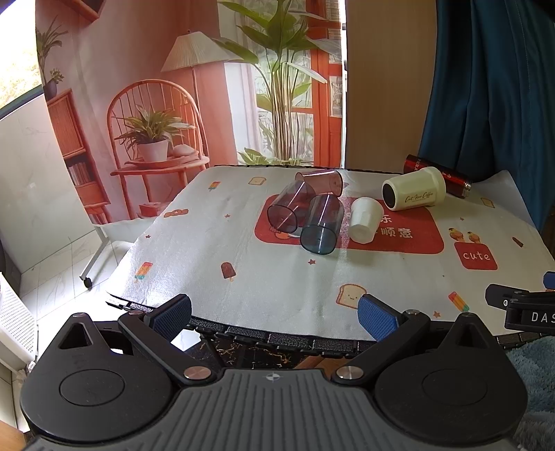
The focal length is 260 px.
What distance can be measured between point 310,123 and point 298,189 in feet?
1.42

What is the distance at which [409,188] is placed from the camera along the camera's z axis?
47.3 cm

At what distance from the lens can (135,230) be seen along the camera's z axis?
3.711 feet

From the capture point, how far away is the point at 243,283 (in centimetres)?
39.4

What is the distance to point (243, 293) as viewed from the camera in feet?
1.24

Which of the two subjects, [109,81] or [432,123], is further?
[109,81]

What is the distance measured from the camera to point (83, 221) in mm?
1357

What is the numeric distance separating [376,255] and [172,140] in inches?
31.12

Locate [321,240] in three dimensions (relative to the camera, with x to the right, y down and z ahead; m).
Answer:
(0.075, 0.008, 0.412)

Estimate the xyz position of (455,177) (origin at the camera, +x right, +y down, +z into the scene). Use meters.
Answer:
(0.458, -0.146, 0.525)

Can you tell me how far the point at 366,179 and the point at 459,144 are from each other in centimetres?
29.2

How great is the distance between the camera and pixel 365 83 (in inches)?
25.96

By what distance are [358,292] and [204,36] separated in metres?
0.82

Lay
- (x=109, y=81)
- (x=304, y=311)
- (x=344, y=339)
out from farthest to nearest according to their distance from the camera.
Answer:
(x=109, y=81) > (x=304, y=311) > (x=344, y=339)

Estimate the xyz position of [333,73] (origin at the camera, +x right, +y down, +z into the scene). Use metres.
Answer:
(0.190, -0.513, 0.693)

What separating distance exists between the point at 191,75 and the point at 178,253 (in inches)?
24.01

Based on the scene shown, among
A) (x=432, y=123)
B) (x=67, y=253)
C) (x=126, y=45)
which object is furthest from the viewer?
(x=67, y=253)

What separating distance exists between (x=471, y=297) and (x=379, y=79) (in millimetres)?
629

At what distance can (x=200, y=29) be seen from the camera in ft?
1.93

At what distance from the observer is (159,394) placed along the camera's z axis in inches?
1.92

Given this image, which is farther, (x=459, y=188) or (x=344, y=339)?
(x=459, y=188)

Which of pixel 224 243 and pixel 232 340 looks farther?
pixel 224 243

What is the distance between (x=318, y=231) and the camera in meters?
0.40
